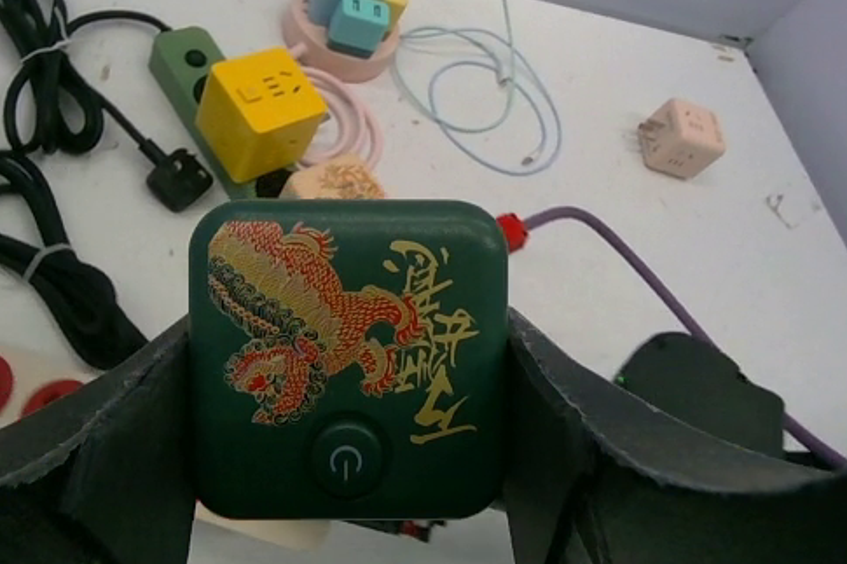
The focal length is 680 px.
Q1. Nudge the green power strip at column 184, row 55 a little leftward in the picture: are the green cube socket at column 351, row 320 and the green power strip then further apart or closer together?
A. further apart
B. closer together
A1. A

Q2. To avoid crossing, the arm entering from the image's right edge should take which object, the green power strip or the green cube socket?
A. the green cube socket
B. the green power strip
A2. A

Q3. For a time-of-flight sensor at the lens, would the green cube socket or the green power strip return its echo later? Select the green power strip or the green cube socket.
A. the green cube socket
B. the green power strip
A3. B

Q4. Sweeping a ruler's edge bottom-to-top across the picture, which object does it meet first, the green power strip or the green cube socket?
A. the green cube socket
B. the green power strip
A4. A

Q5. If both were identical tools, which would look smaller to this wrist camera, the green power strip or the green cube socket?
A. the green cube socket
B. the green power strip
A5. B

